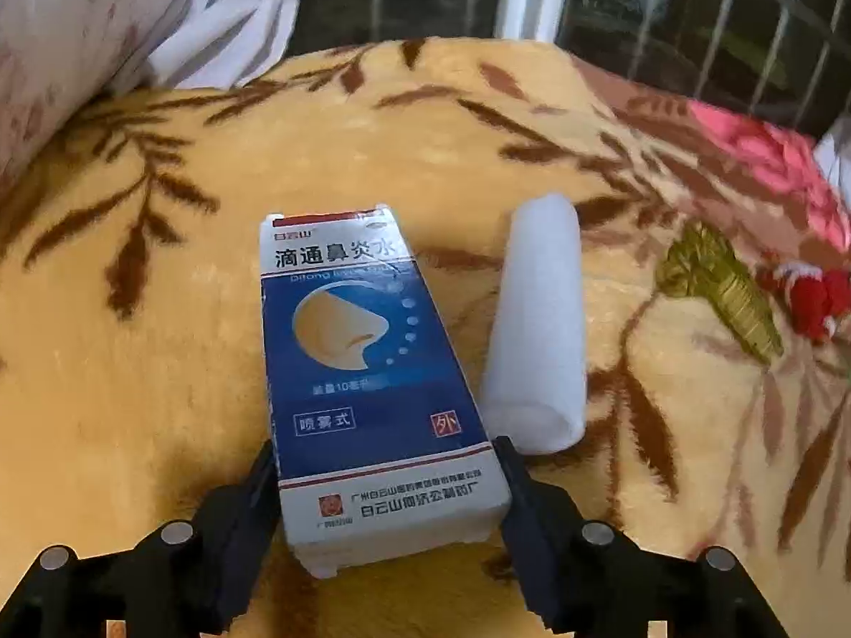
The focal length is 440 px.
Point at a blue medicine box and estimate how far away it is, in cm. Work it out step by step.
Location: (368, 370)
Edges: (269, 404), (456, 359)
Span in the image = sqrt((456 - 269)**2 + (404 - 359)**2) = 192 px
Physical span ~ 4.9 cm
Distance = focal length * physical span / span in the image = 440 * 4.9 / 192 = 11.2 cm
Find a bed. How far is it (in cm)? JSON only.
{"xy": [64, 378], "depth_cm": 12.8}
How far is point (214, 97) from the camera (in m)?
0.274
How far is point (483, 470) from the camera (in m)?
0.096
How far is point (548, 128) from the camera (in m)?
0.265
